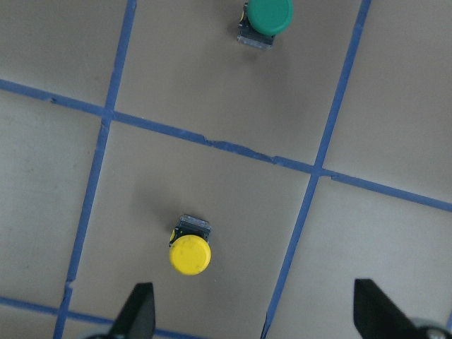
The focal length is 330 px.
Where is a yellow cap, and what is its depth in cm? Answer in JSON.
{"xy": [191, 251], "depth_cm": 30.0}
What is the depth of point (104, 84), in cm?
34.4
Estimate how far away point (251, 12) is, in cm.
27.2
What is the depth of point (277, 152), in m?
0.370
